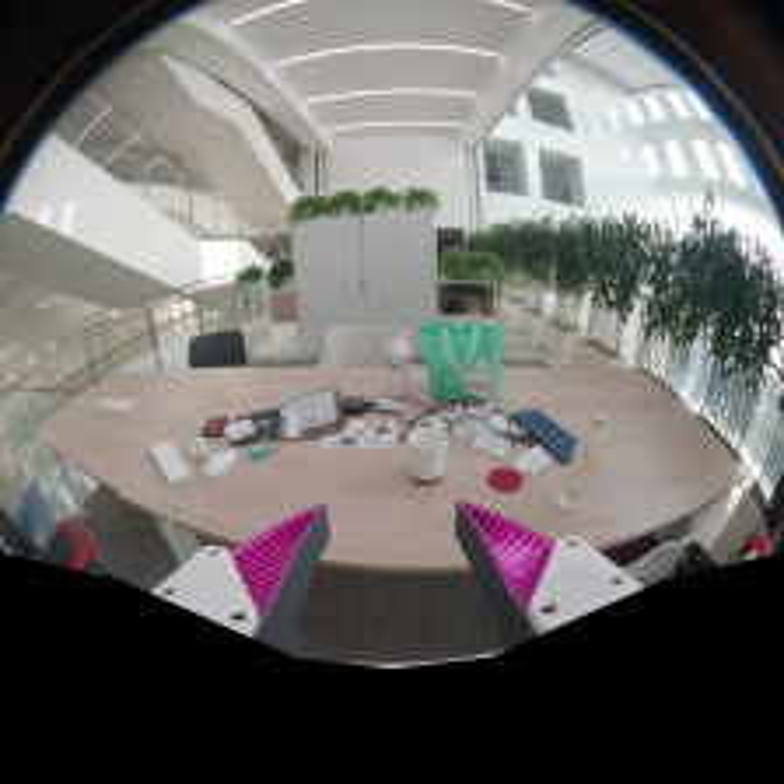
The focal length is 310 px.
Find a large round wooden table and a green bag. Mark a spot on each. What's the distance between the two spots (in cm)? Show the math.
Large round wooden table: at (351, 509), depth ≈ 60.9 cm
Green bag: at (460, 355), depth ≈ 98.3 cm
Offset in the image plane ≈ 47.8 cm
Depth offset = 98.3 − 60.9 = 37.4 cm
Total distance = √(offset in the image plane² + depth offset²) = √(47.8² + 37.4²) = 60.7 cm
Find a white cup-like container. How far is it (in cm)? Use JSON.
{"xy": [428, 449], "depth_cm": 63.4}
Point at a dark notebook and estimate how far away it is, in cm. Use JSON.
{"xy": [547, 435], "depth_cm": 80.3}
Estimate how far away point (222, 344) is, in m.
1.795
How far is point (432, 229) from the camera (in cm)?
295.3
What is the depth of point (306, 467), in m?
0.742
